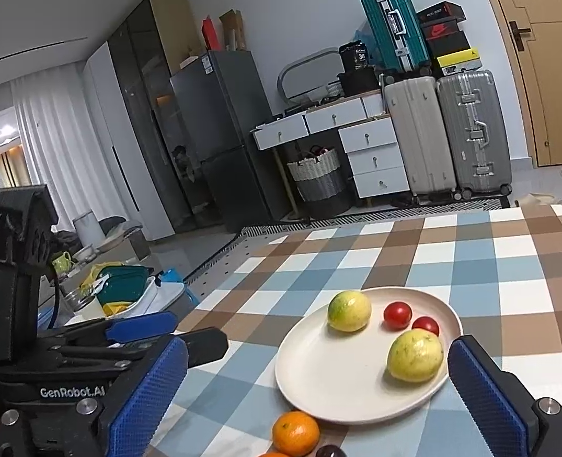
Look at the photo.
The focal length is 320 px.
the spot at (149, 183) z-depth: 322.0 cm
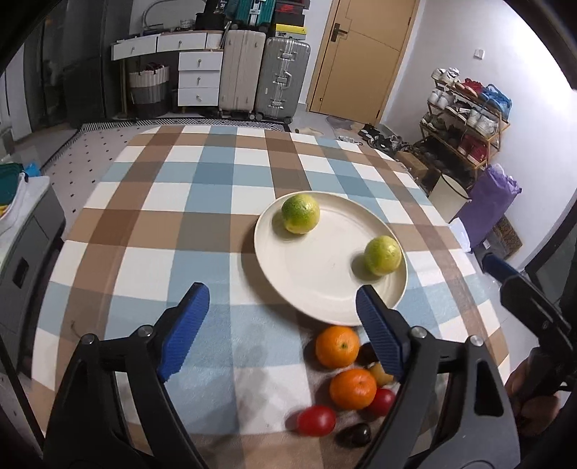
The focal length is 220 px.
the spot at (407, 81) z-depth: 178.5 cm
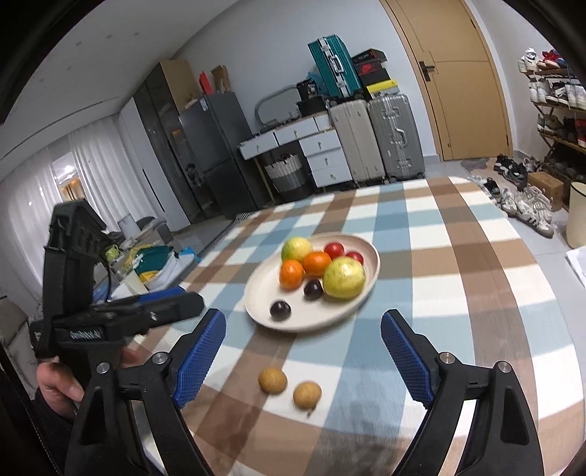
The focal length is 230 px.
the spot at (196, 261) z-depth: 91.1 cm
